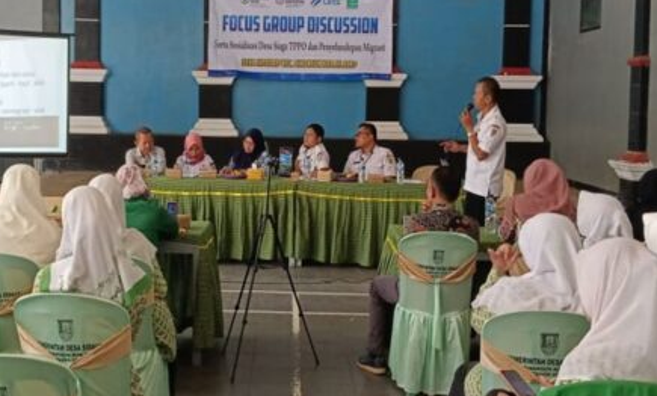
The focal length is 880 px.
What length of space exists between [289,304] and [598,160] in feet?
13.3

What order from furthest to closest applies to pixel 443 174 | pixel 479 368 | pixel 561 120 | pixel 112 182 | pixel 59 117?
pixel 561 120, pixel 59 117, pixel 443 174, pixel 112 182, pixel 479 368

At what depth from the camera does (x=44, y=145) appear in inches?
267

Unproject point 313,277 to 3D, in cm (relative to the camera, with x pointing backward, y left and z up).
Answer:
(-716, 13, -64)

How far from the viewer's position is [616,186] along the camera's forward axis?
828cm

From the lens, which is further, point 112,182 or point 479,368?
point 112,182

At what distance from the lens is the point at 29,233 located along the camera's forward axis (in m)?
3.58

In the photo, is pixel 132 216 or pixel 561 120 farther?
pixel 561 120

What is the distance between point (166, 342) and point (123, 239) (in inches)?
18.1

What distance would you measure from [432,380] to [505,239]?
0.86 metres

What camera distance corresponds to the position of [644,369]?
6.49 feet

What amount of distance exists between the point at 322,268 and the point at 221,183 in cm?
118

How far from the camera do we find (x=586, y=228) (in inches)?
137

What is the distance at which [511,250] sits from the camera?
3712mm

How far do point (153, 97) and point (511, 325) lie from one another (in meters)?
8.10

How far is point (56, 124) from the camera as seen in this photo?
6.84m

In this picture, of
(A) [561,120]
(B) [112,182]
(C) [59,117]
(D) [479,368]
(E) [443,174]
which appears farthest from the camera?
(A) [561,120]

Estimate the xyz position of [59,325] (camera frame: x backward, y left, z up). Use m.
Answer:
(-2.60, 0.80, -0.38)

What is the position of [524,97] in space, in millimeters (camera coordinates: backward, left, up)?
(-10319, -2261, 1165)

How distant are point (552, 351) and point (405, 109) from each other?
25.4 ft

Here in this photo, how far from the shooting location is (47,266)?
10.4 ft

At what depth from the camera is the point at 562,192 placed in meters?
4.19

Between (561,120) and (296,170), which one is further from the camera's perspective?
(561,120)
